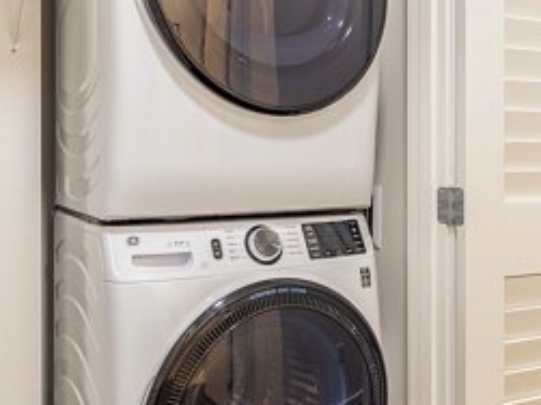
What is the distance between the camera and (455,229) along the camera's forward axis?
1514 millimetres

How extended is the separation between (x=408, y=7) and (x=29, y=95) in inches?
41.0

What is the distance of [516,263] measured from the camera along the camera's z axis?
5.00 ft

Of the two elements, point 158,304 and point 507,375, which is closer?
point 158,304

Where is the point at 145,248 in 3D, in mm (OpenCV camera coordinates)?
(-255, 93, 1261)

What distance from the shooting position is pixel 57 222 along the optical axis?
176cm

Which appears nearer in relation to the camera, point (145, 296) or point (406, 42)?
point (145, 296)

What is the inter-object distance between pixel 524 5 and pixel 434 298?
778 millimetres

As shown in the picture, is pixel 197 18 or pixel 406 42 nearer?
pixel 197 18

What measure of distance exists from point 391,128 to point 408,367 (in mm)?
671

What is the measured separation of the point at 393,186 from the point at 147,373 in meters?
0.91

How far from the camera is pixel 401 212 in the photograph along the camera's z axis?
1.74 meters

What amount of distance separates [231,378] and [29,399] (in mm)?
651

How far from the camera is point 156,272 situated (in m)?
1.25

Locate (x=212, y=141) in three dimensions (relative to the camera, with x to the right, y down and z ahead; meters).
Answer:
(-0.12, -0.13, 1.29)

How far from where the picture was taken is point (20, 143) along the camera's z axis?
5.25 feet

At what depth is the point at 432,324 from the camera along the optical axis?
158 cm

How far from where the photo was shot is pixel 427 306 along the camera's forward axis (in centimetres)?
159

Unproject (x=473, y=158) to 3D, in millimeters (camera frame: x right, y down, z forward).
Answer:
(493, -110, 1472)

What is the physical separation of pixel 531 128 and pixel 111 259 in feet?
3.53

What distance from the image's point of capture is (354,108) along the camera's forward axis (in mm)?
1463
